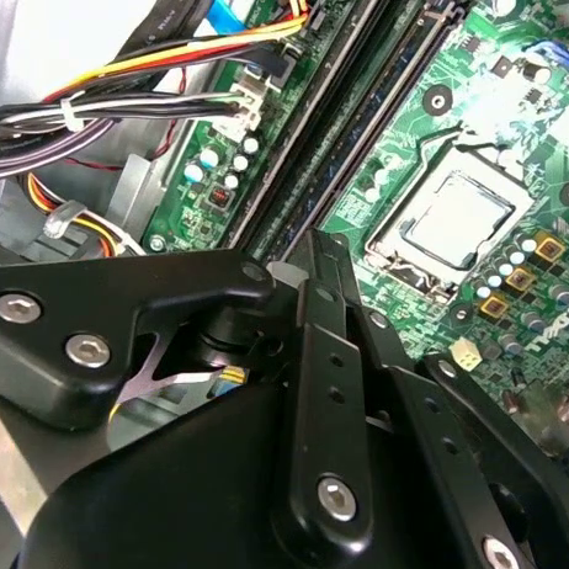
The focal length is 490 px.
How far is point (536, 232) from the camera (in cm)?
22.2
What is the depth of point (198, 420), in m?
0.077
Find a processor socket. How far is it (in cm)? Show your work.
Position in the image: (460, 208)
Edges: (399, 280), (494, 165)
Span in pixels = √((494 - 399)² + (280 - 165)²) = 149 px
Physical span ≈ 6.6 cm
Depth = focal length · physical span / span in pixels = 490 · 6.6 / 149 = 21.7 cm
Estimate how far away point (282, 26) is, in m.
0.153
